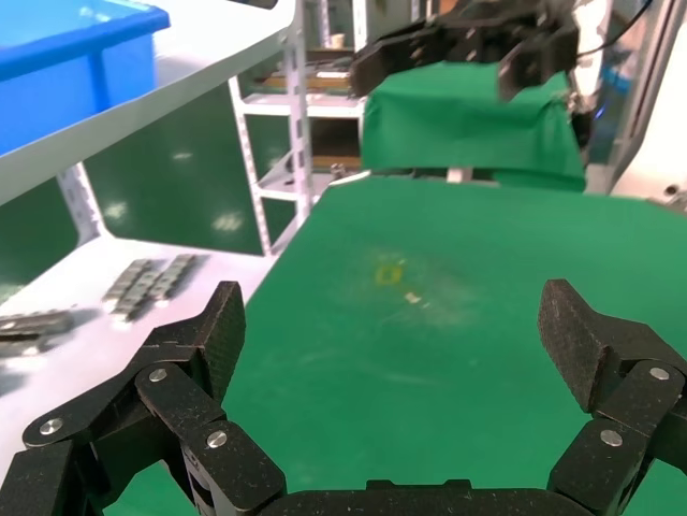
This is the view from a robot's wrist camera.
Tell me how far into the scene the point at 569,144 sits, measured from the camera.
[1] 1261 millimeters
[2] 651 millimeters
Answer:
[1] 1261 millimeters
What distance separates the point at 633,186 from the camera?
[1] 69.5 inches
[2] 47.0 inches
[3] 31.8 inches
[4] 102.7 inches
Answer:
[1] 69.5 inches
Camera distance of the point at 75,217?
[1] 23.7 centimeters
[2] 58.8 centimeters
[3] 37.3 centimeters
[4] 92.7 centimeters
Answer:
[4] 92.7 centimeters
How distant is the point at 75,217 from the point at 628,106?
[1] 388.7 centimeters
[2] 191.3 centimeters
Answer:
[2] 191.3 centimeters
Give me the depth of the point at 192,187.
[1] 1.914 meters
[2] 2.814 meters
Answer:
[2] 2.814 meters
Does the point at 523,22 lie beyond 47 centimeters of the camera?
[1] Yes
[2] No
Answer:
[2] No
